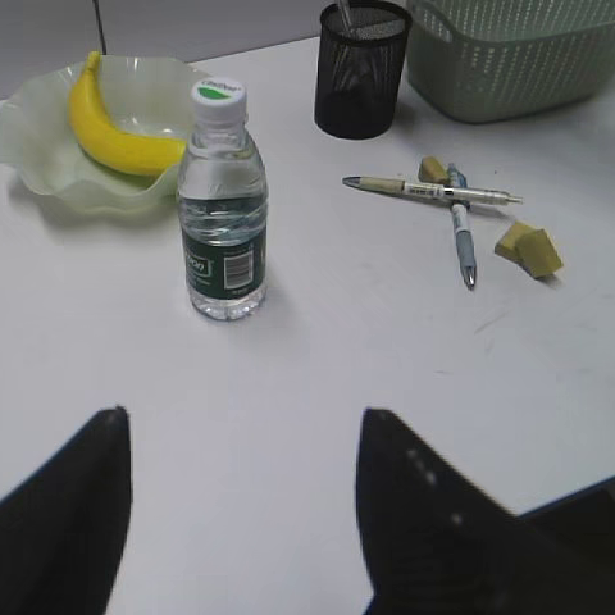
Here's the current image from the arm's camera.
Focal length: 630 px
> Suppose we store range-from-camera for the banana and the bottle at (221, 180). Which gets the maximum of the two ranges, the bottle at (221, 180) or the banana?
the banana
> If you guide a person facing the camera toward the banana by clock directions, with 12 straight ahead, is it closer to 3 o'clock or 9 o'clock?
3 o'clock
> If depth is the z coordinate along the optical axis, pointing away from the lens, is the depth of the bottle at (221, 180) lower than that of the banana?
yes
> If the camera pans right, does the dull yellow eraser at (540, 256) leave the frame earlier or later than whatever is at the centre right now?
later
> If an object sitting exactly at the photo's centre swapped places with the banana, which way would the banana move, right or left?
right
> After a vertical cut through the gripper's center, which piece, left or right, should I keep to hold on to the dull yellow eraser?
right
